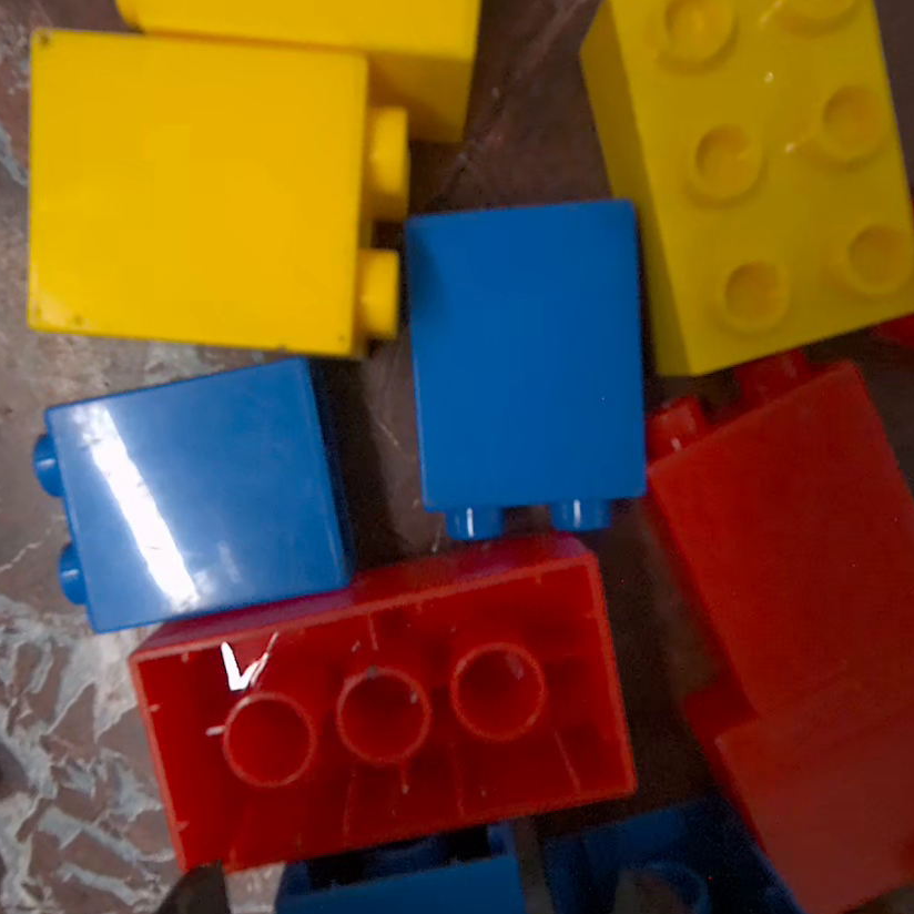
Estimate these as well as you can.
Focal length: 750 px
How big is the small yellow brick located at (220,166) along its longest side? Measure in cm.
About 5 cm

